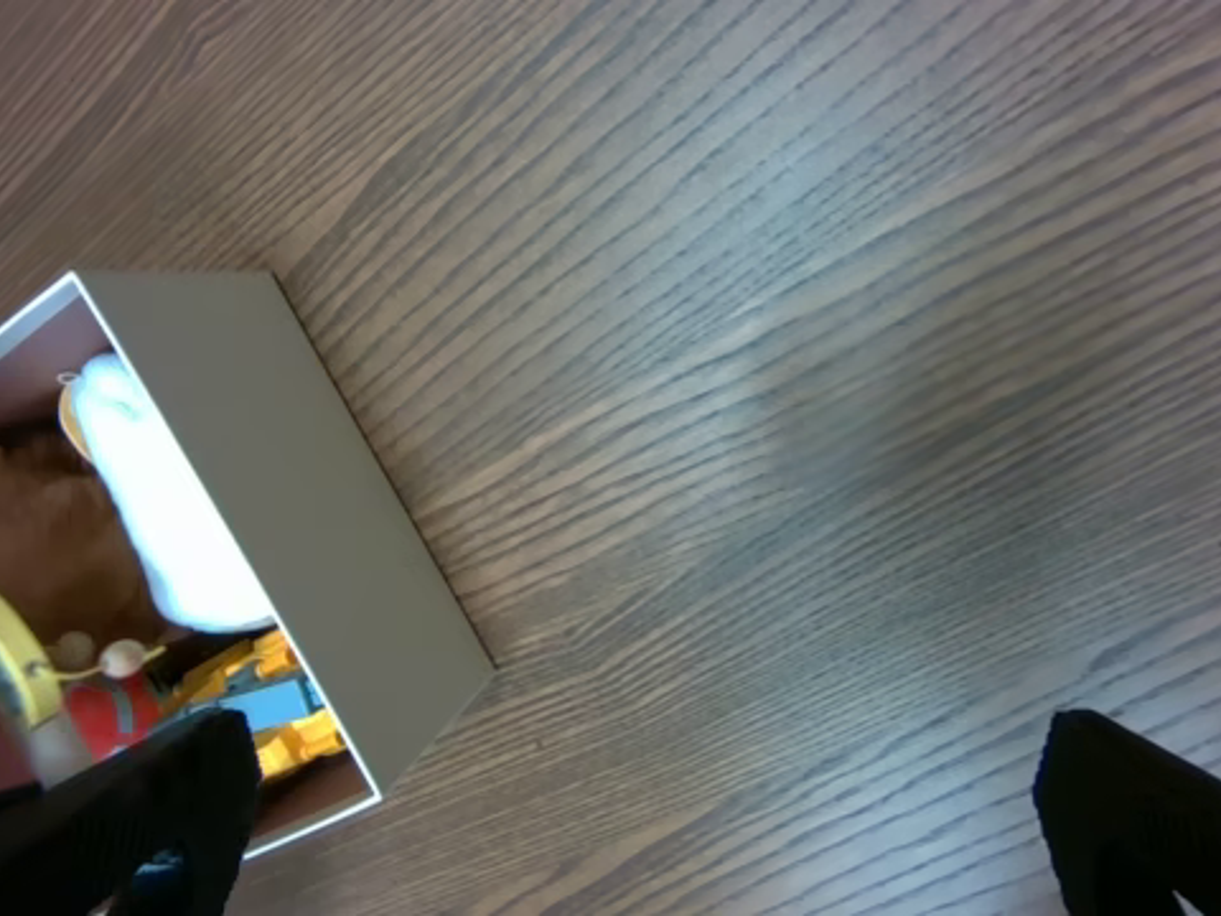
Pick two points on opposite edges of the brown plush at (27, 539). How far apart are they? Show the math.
Real size: about 7.5 cm
Edges: (27, 438), (27, 622)
Size in pixels = 622 - 438 = 184 px
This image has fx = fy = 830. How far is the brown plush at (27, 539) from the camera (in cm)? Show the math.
Depth = focal length * real size / size in pixels = 830 * 7.5 / 184 = 33.8 cm
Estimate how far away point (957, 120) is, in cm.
26.1
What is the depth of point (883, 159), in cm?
26.9
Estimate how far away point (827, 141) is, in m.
0.272
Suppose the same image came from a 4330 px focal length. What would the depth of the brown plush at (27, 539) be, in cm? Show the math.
Depth = focal length * real size / size in pixels = 4330 * 7.5 / 184 = 176.5 cm
